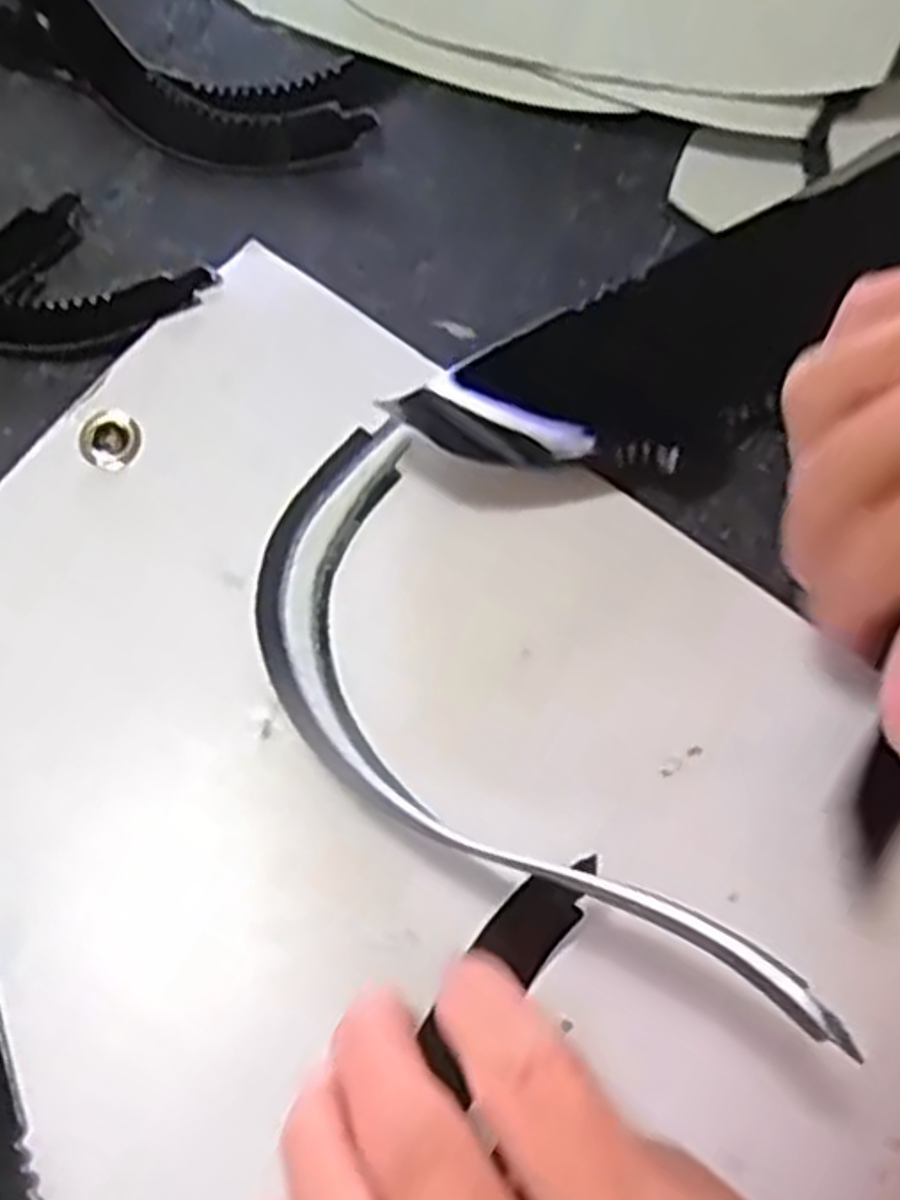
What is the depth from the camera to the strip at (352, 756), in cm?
26.1
